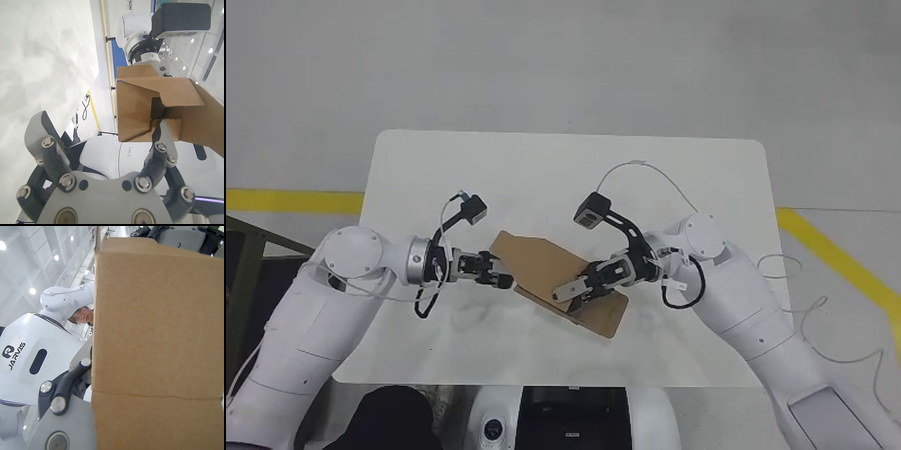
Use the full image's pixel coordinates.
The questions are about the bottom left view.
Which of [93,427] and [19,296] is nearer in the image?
[93,427]

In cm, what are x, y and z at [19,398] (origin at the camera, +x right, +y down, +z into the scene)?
(-24.8, 16.2, 24.8)

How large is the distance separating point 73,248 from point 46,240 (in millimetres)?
1519

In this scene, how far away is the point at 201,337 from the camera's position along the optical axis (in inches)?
2.20

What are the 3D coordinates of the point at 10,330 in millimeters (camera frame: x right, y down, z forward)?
(-310, -20, 277)

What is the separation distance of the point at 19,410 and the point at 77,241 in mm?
6772

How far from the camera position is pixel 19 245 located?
2786 millimetres

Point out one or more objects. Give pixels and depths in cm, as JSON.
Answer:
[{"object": "carton", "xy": [160, 320], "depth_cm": 5.5}]

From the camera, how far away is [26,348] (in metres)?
0.25

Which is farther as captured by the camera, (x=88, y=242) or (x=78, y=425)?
(x=88, y=242)

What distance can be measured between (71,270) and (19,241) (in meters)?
2.38

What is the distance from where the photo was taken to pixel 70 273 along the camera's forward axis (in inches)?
190.25

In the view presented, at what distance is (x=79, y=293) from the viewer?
1.301 ft

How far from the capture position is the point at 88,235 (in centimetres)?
509.3

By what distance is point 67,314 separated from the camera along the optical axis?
1.422ft

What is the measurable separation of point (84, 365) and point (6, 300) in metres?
4.68

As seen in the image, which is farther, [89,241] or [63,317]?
[89,241]

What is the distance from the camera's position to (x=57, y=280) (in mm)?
4425
